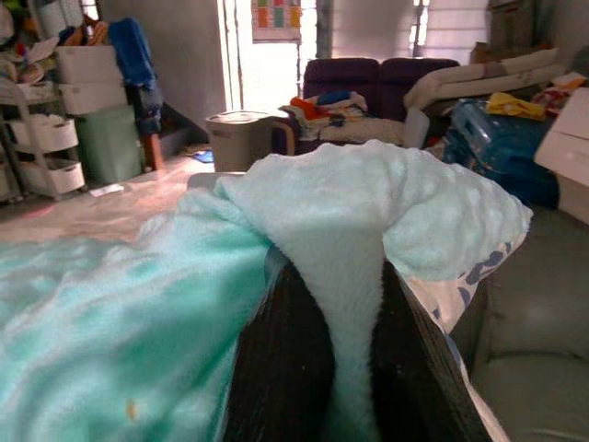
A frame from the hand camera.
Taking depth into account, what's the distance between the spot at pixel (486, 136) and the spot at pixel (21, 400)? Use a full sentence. In the real scene, the spot at pixel (486, 136) and the spot at pixel (21, 400) are separated by 114.4 centimetres, point to point.
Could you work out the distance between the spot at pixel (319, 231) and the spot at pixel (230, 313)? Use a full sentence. The vector from the spot at pixel (319, 231) to the spot at pixel (230, 313) has a length of 3.5 centimetres.
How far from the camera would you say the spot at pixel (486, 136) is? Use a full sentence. From the viewpoint of this photo, the spot at pixel (486, 136) is 102.9 centimetres away.
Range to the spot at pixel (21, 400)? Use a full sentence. The range from the camera to the spot at pixel (21, 400) is 8.0 centimetres.
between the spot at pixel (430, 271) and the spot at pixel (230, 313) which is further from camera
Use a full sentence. Of the spot at pixel (430, 271) and the spot at pixel (230, 313), the one sitting further away is the spot at pixel (430, 271).
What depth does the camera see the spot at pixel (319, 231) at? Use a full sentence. Looking through the camera, the spot at pixel (319, 231) is about 7.5 centimetres away.
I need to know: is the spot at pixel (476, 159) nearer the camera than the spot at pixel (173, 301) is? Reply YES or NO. NO
